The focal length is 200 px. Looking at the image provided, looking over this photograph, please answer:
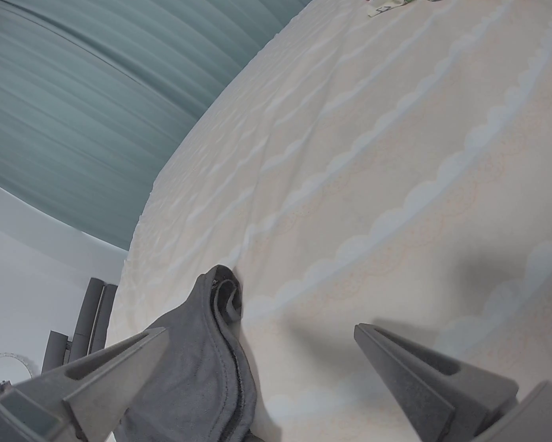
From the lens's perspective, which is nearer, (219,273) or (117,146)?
(219,273)

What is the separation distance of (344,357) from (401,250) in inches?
2.74

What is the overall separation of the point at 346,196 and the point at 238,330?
0.454 ft

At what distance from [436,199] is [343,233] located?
6.5 centimetres

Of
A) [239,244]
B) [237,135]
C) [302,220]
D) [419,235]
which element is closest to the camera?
[419,235]

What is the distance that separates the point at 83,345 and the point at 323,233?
2181 mm

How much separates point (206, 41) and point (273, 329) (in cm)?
160.0

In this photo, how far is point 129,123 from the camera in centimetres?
123.3

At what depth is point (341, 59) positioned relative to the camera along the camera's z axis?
25.6 cm

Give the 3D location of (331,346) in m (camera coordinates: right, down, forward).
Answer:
(0.034, 0.074, 0.109)

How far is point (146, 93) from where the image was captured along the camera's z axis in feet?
3.69

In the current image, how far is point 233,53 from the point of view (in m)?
1.14

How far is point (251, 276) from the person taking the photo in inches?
7.15

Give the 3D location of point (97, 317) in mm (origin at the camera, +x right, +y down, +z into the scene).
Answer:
(-1645, 900, 1367)

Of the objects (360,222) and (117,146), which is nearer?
(360,222)

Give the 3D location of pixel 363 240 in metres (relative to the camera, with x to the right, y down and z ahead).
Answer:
(0.058, 0.013, 0.129)

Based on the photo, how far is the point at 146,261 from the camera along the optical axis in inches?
18.49

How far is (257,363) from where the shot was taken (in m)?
0.13

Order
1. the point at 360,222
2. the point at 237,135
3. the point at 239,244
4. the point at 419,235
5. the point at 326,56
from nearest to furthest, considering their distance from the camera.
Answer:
the point at 419,235
the point at 360,222
the point at 239,244
the point at 326,56
the point at 237,135

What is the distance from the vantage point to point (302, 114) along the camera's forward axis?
0.26m

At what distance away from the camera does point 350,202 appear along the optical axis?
5.89 inches

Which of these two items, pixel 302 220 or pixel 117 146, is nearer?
pixel 302 220

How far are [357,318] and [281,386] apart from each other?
0.07 metres
